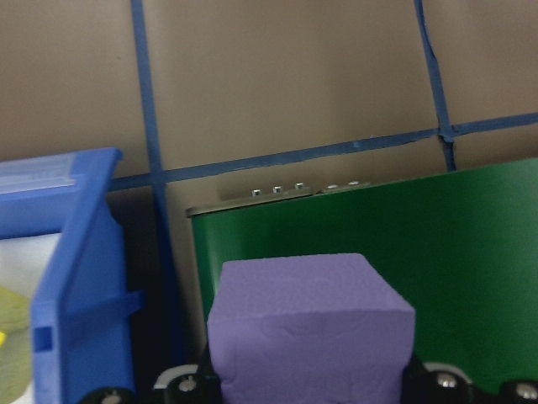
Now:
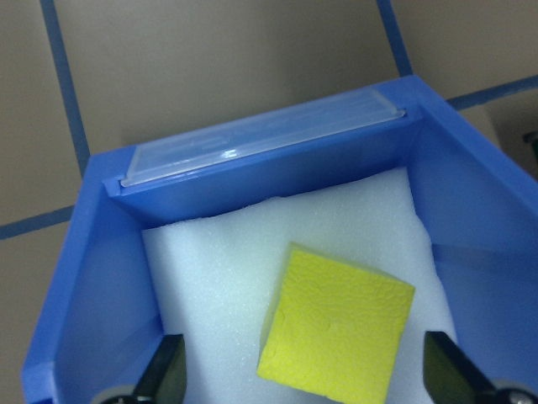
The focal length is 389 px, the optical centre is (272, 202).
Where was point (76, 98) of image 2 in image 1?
out of view
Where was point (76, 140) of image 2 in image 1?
out of view
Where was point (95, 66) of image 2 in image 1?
out of view
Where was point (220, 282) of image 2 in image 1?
out of view
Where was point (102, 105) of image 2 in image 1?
out of view
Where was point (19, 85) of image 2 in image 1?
out of view
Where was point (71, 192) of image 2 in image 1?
out of view
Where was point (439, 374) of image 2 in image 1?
on the gripper
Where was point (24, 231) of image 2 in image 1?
out of view
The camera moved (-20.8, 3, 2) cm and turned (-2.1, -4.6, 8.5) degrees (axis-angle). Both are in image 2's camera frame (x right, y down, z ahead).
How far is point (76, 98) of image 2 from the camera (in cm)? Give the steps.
Match in image 1: out of view, so can't triangulate
Depth ~ 27.6 cm
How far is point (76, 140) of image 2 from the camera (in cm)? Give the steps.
Match in image 1: out of view, so can't triangulate
Depth ~ 27.3 cm
